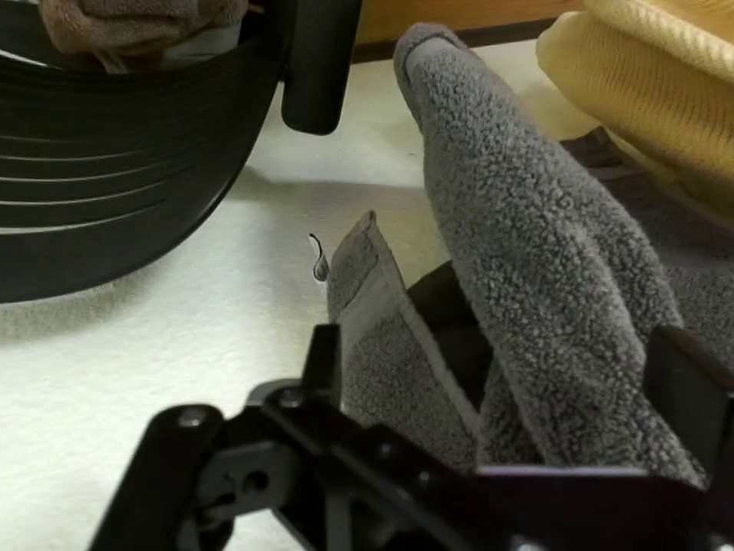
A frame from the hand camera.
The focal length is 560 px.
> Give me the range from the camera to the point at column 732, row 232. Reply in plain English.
From the lens, the point at column 732, row 232 is about 36.9 centimeters away.
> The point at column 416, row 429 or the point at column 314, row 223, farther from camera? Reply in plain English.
Comparing the point at column 314, row 223 and the point at column 416, row 429, the more distant object is the point at column 314, row 223.
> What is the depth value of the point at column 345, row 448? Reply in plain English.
As far as I can tell, the point at column 345, row 448 is 9.3 centimeters from the camera.
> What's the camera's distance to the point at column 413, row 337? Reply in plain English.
The distance between the camera and the point at column 413, row 337 comes out to 27.5 centimeters.
